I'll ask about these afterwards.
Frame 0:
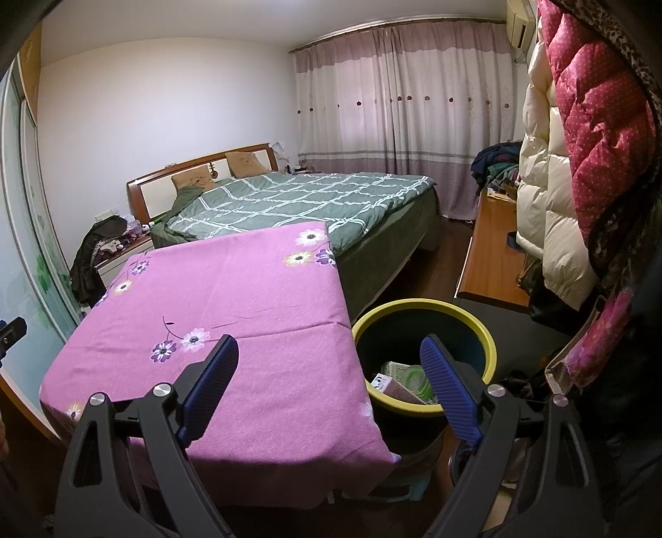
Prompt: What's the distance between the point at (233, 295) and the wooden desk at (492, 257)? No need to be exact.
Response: Roughly 86 centimeters.

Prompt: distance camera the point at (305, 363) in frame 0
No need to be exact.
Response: 29 centimeters or so.

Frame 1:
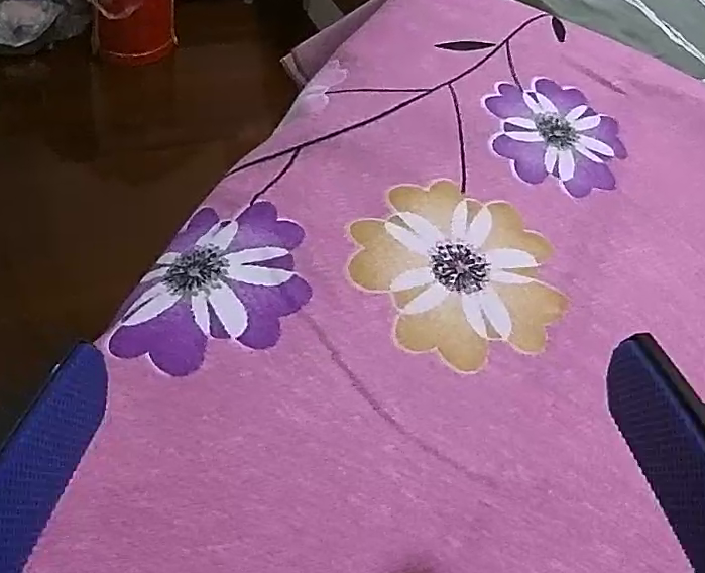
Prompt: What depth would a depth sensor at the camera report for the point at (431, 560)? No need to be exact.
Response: The camera is 14 centimeters from the point at (431, 560).

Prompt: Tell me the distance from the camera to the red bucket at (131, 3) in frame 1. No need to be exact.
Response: 134 centimeters, roughly.

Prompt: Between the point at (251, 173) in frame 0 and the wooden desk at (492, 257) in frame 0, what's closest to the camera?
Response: The wooden desk at (492, 257) in frame 0 is closer to the camera.

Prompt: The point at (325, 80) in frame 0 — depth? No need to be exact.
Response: I'd say 279 centimeters.

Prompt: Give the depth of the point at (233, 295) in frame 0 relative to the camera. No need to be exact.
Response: That's 44 centimeters.

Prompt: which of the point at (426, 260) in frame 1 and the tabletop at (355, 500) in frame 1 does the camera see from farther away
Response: The farther one is the point at (426, 260) in frame 1.

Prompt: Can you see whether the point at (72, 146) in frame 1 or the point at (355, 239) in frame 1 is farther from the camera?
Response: the point at (72, 146) in frame 1

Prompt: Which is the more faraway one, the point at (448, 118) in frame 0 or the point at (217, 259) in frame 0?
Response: The farther one is the point at (448, 118) in frame 0.

